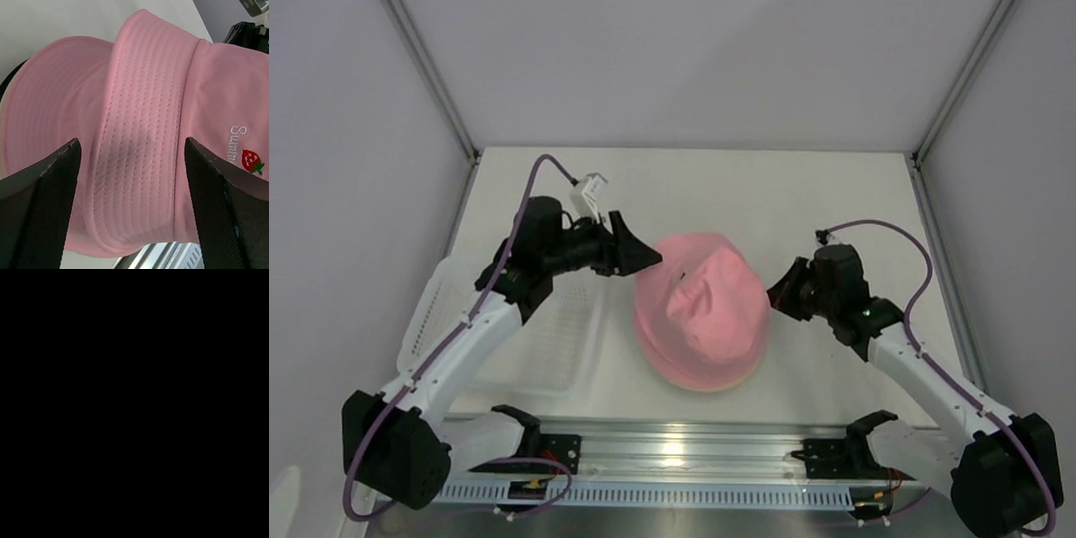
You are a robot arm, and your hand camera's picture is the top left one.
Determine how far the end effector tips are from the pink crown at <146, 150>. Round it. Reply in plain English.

Distance from the fingertips to the pink crown at <146, 150>: 2 centimeters.

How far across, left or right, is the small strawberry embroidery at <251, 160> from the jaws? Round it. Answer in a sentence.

The arm's lateral step to align the jaws with the small strawberry embroidery at <251, 160> is 8 centimeters right.

